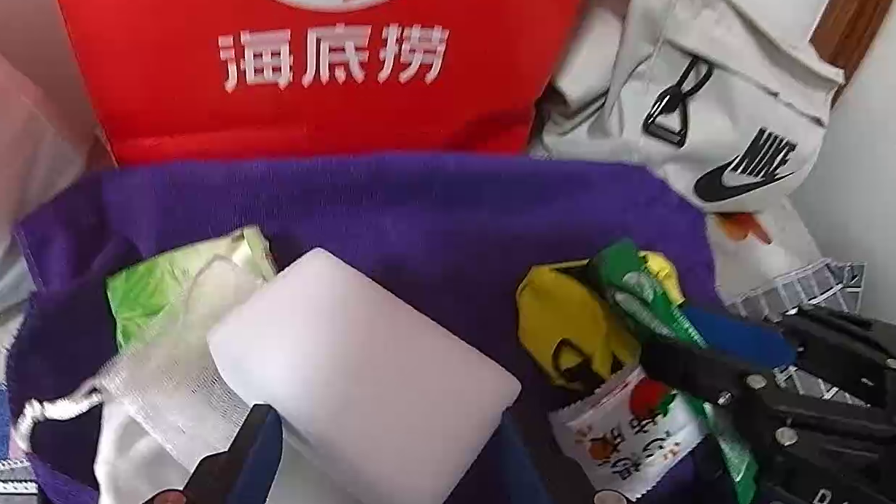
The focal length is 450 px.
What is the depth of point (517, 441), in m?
0.099
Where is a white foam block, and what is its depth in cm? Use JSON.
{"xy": [388, 400], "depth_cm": 11.2}
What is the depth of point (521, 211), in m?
0.237
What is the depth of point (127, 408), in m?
0.114
